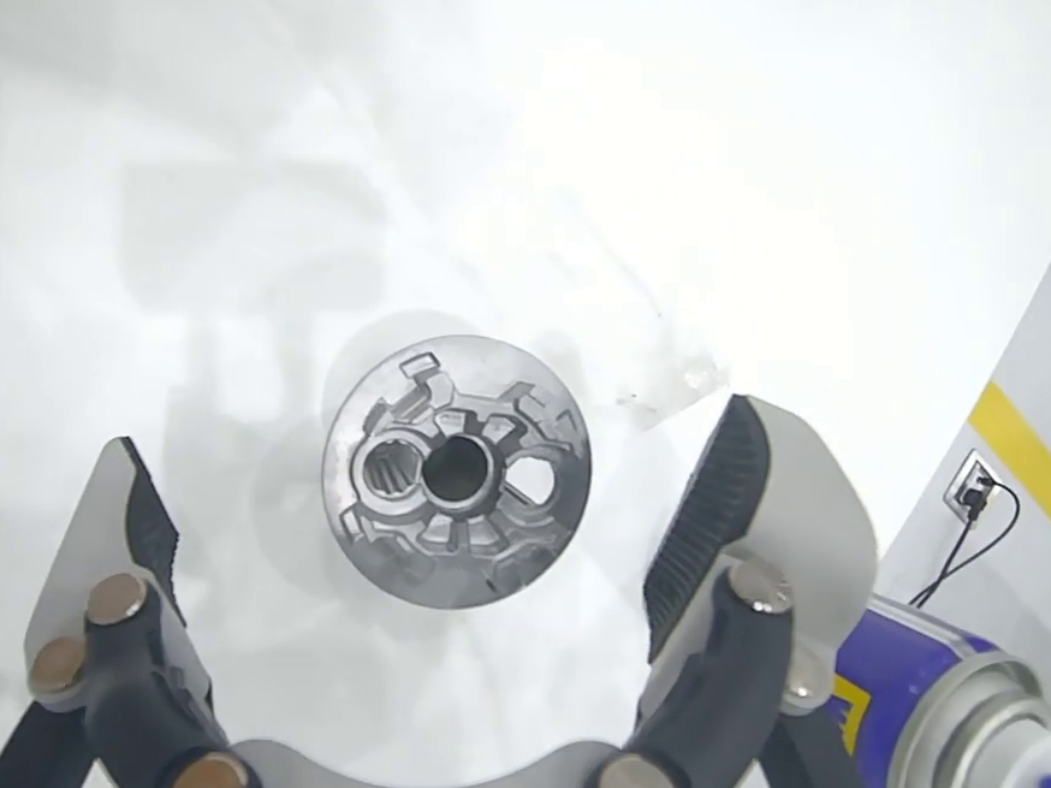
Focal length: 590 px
The metal hub less wide than 10 cm? Answer yes or no.
yes
Calculate the distance from the metal hub at x=456, y=507 to the table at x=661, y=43.
15.9 cm
Which of the metal hub and the table is at the greater distance from the camera?
the table
